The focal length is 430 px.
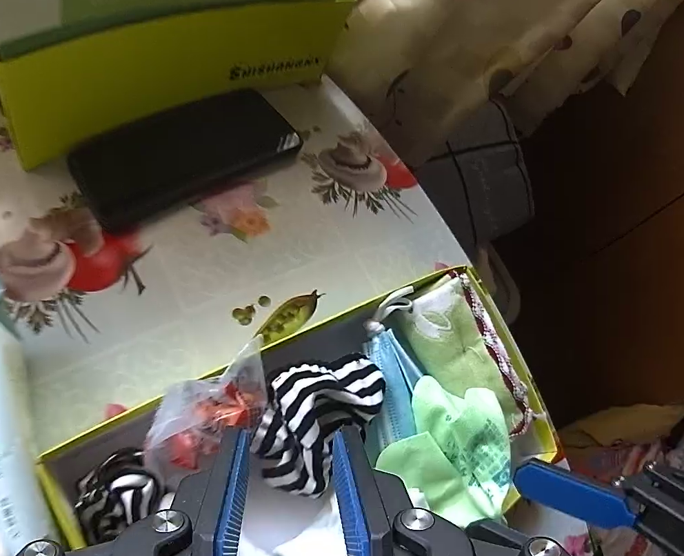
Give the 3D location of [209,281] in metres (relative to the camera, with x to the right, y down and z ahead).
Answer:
(-0.080, 0.001, 0.248)

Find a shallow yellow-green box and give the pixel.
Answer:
(549,414)

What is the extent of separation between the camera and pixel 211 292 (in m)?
0.25

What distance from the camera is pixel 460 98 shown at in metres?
0.42

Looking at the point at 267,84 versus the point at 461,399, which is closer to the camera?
the point at 461,399

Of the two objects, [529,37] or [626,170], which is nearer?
[529,37]

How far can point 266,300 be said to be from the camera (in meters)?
0.26

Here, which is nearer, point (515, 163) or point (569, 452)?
point (515, 163)

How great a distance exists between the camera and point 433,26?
0.34 metres

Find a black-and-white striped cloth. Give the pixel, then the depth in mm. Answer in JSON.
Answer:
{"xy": [318, 414], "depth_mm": 188}

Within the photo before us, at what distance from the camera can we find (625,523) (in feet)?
0.40

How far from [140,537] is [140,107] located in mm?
287

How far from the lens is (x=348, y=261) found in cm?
29.5

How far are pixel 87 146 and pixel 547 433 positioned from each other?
379mm

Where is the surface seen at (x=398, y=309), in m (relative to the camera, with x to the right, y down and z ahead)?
(0.034, 0.018, 0.255)

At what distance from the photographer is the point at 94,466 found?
0.16m

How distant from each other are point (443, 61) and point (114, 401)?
427 millimetres

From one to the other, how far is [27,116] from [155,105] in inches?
3.86

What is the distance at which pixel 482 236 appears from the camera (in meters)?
0.67
